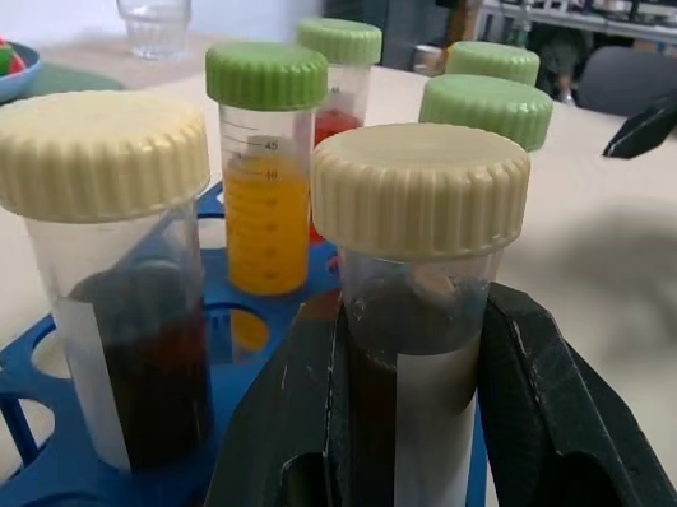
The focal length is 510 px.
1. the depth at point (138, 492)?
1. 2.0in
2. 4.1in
2
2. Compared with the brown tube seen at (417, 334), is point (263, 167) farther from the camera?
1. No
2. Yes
2
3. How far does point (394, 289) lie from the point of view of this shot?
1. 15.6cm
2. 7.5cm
2
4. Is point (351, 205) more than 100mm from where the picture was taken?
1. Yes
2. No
2
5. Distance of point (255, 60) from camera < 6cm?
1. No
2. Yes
1
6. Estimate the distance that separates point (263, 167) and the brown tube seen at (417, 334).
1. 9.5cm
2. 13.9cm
1
